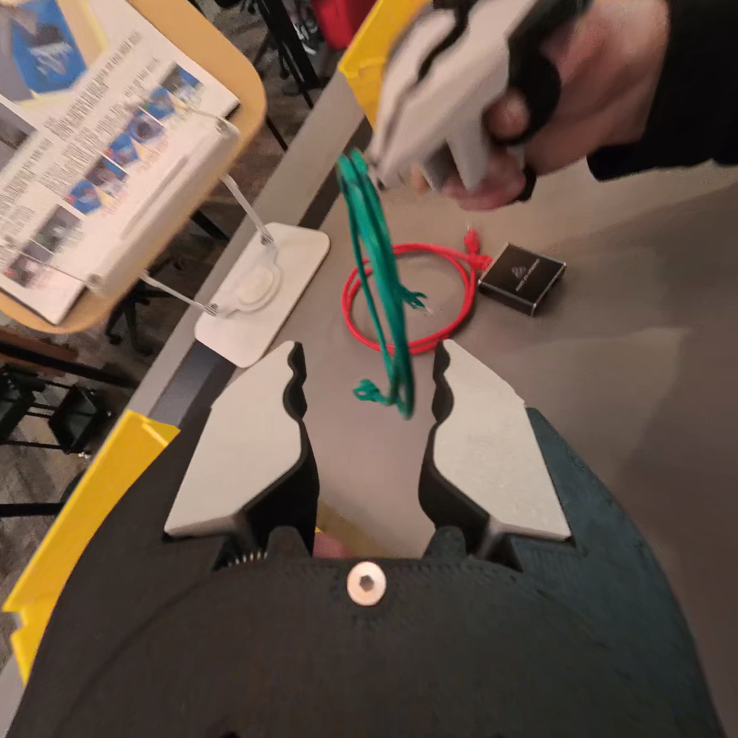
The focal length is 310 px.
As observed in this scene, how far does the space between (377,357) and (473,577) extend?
0.986 feet

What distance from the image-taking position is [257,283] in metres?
0.461

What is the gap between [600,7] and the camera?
15.3cm

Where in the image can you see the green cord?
(379,287)

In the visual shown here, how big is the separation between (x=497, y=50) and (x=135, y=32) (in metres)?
0.373

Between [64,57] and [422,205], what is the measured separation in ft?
1.214

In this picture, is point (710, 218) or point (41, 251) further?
point (41, 251)

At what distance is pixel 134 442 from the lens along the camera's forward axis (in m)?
0.333

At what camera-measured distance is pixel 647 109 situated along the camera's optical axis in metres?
0.197

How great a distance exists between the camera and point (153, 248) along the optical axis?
1.016ft

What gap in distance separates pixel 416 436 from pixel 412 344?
9.3 centimetres

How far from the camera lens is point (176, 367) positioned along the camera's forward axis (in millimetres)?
484

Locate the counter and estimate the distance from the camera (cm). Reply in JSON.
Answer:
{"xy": [599, 379], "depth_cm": 25.4}

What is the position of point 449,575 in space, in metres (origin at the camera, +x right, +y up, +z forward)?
(0.013, -0.033, 0.050)

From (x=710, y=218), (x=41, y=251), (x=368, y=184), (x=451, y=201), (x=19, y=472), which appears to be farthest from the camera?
(x=19, y=472)

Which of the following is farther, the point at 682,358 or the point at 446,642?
the point at 682,358

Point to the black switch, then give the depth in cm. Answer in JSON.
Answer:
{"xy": [521, 278], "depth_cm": 28.7}

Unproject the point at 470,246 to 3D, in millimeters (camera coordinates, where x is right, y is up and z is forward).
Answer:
(109, 131, 333)

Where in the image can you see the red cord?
(414, 347)

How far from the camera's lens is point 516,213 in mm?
342

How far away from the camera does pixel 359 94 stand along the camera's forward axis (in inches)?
16.57
